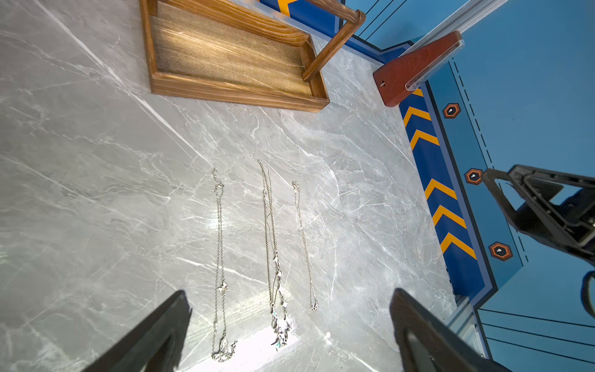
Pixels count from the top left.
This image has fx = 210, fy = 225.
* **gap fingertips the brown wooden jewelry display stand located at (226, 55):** 0.372 meters
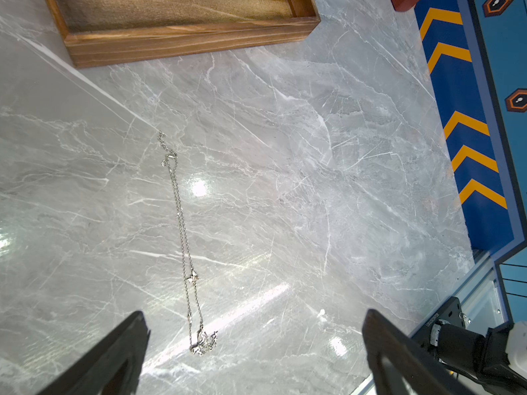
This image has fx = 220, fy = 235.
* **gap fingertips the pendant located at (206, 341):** 0.175 meters
